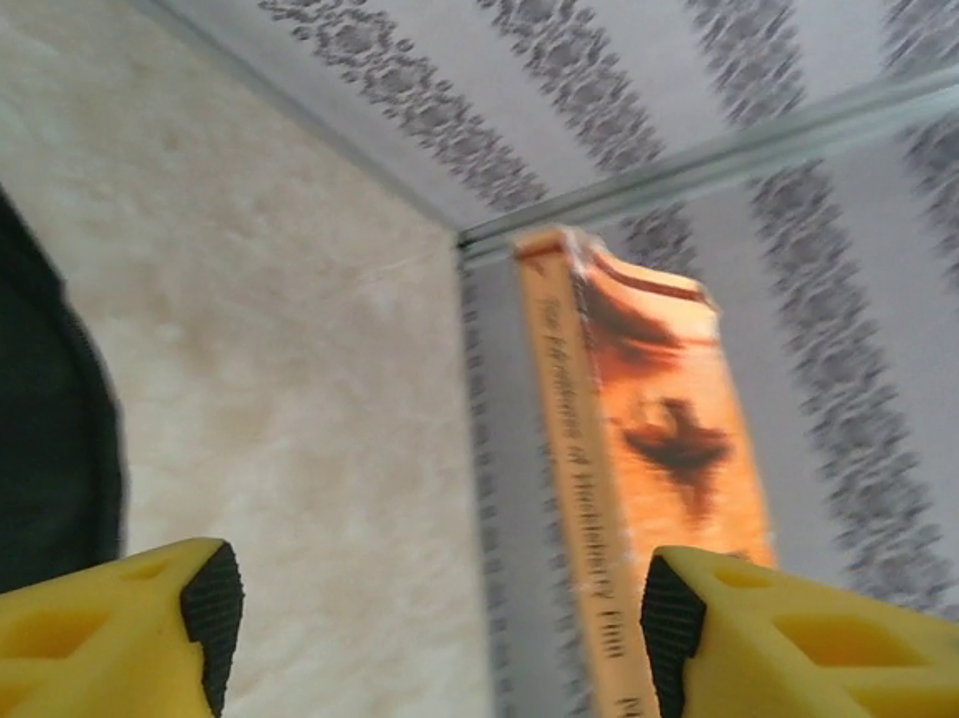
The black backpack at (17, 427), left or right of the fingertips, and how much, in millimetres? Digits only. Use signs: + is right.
-132
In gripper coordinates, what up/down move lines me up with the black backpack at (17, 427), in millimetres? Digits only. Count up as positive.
-42
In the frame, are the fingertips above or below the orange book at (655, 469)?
below
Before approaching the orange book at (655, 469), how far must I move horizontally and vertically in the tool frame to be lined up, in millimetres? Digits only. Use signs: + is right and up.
(67, -54)
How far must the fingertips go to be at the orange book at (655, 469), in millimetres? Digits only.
128
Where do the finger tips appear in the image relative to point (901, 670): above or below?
above
